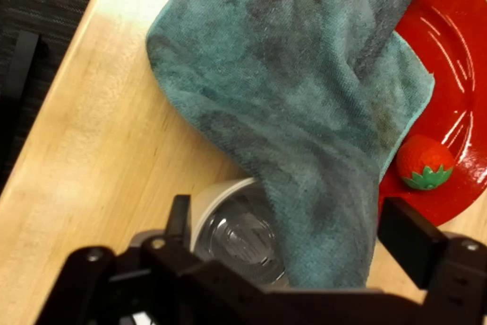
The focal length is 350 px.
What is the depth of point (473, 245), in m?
0.12
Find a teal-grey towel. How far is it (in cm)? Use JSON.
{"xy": [279, 95], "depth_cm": 28.3}
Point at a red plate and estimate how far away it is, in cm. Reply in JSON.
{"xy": [482, 104], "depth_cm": 32.9}
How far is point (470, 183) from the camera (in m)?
0.32
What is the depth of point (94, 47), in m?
0.29
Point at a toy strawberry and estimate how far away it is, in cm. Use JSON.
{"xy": [425, 161], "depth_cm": 29.4}
